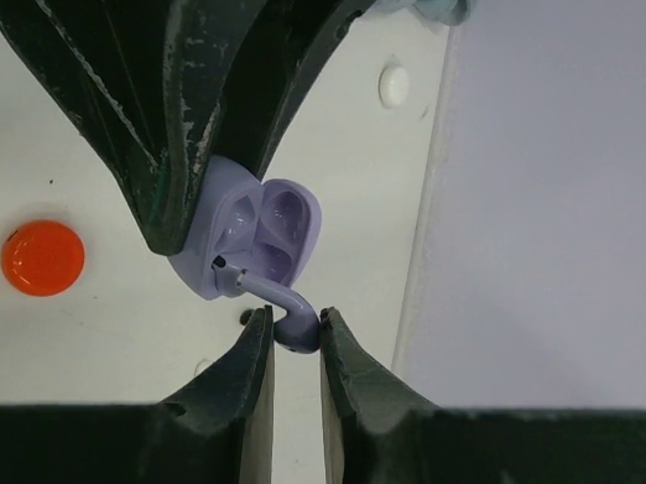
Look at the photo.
In this image, is the point at column 324, row 337 over 4.7 cm away from the camera?
Answer:
Yes.
Is the point at column 490, row 400 nearer the camera than the point at column 214, row 410, or is it the reverse?
Answer:
The point at column 214, row 410.
Estimate depth: the point at column 335, row 37. No need to be exact.
Answer:
Approximately 13 cm.
Looking at this photo, what's the depth of the point at column 607, row 230? No need to be exact.
Answer:
Approximately 61 cm.
From the camera, how far is the point at column 641, row 12? No need to be exact.
Answer:
Approximately 57 cm.
The point at column 335, row 37 is how far from the point at column 607, row 230? No need to be exact.
Answer:
Approximately 60 cm.
How far does the camera sit from the point at column 198, row 116? No need to be exact.
Answer:
Approximately 11 cm.
